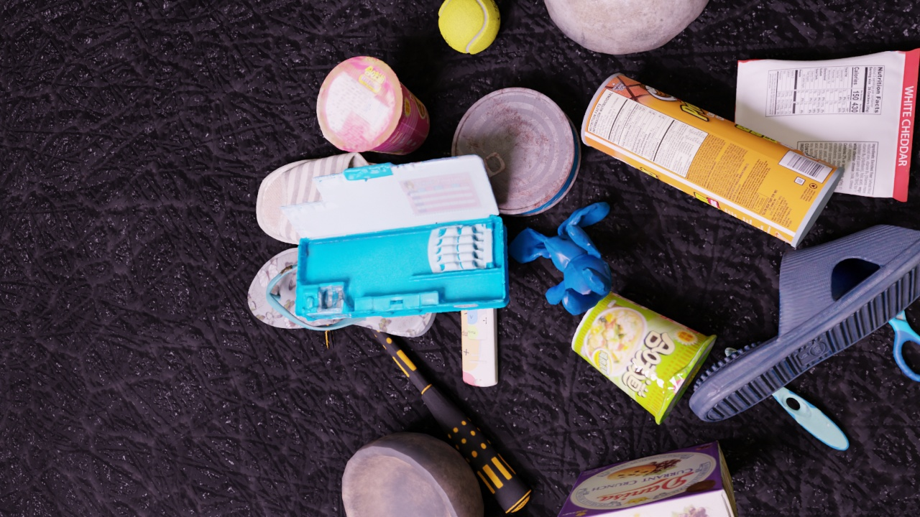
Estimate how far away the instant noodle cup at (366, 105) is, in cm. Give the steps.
Edges: (316, 113), (428, 113)
True size across the line of sight ~ 12.1 cm
Size in pixels = 428 - 316 = 112 px
Focal length ~ 660 px
Depth = focal length * true size / size in pixels = 660 * 12.1 / 112 = 71.3 cm
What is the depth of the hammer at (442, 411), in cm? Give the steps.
Edges: (372, 332), (522, 508)
True size across the line of sight ~ 26.0 cm
Size in pixels = sqrt((522 - 372)**2 + (508 - 332)**2) = 231 px
Depth = focal length * true size / size in pixels = 660 * 26.0 / 231 = 74.3 cm
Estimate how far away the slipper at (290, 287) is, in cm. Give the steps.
Edges: (266, 262), (420, 336)
True size across the line of sight ~ 19.5 cm
Size in pixels = sqrt((420 - 266)**2 + (336 - 262)**2) = 171 px
Depth = focal length * true size / size in pixels = 660 * 19.5 / 171 = 75.3 cm
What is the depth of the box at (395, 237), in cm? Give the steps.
Edges: (293, 227), (504, 227)
True size across the line of sight ~ 21.8 cm
Size in pixels = 504 - 293 = 211 px
Depth = focal length * true size / size in pixels = 660 * 21.8 / 211 = 68.2 cm
